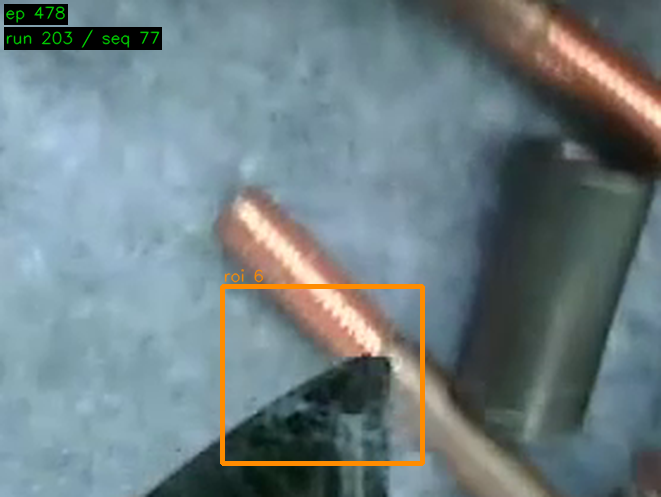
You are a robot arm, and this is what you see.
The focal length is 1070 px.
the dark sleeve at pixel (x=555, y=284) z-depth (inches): 5.1
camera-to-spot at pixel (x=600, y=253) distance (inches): 5.0
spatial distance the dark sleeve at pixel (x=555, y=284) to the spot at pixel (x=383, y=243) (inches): 1.0
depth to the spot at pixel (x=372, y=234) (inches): 5.7
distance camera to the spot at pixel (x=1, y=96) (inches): 5.8
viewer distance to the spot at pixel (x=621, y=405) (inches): 5.8
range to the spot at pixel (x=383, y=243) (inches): 5.7
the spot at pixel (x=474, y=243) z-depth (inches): 5.6
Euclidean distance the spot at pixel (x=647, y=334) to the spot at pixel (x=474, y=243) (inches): 1.1
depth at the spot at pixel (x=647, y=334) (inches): 5.6
